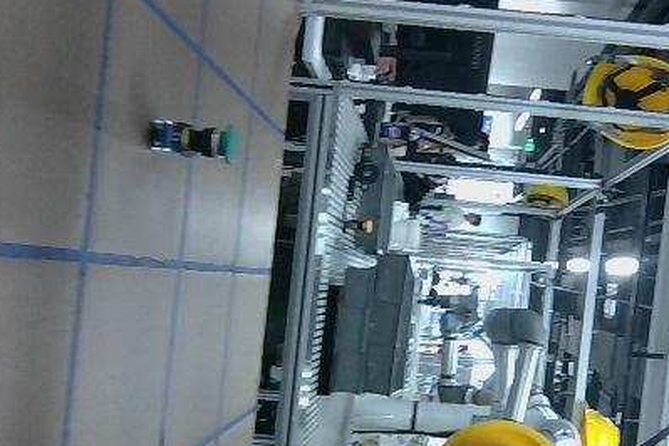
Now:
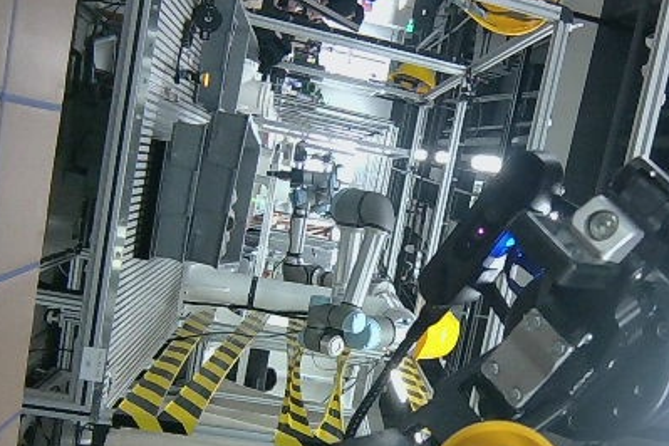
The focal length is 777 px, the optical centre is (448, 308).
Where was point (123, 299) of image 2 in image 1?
[308, 434]
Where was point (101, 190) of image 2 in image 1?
[288, 336]
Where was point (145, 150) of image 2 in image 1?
[323, 296]
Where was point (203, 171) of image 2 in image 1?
[373, 309]
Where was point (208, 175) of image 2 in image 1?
[377, 312]
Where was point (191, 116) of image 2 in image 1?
[358, 260]
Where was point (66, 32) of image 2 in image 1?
[273, 207]
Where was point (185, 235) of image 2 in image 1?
[360, 369]
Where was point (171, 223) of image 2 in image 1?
[348, 360]
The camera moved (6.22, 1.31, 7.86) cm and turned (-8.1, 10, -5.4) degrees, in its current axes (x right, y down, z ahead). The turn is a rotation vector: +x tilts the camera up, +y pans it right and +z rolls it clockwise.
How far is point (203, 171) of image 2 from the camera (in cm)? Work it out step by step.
Same point in image 1: (373, 309)
Lens distortion: small
Without the rotation = (373, 309) rotated by (8.1, -10, 5.4) degrees = (236, 182)
Shift in x = 236 - 203 = 33 px
Pixels from centre = 236 - 448 = -212 px
Depth = (focal length * move right - pixels from centre * move ahead) / shift = (777 * 6.22 - (-212) * 7.86) / 33 = (4832.94 - (-1666.32)) / 33 = 6499.26 / 33 = 196.9 cm
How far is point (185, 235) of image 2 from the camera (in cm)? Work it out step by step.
Same point in image 1: (360, 369)
Lens distortion: small
Without the rotation = (360, 369) rotated by (8.1, -10, 5.4) degrees = (218, 244)
Shift in x = 218 - 185 = 33 px
Pixels from centre = 218 - 448 = -230 px
Depth = (focal length * move right - pixels from centre * move ahead) / shift = (777 * 6.22 - (-230) * 7.86) / 33 = (4832.94 - (-1807.8)) / 33 = 6640.74 / 33 = 201.2 cm
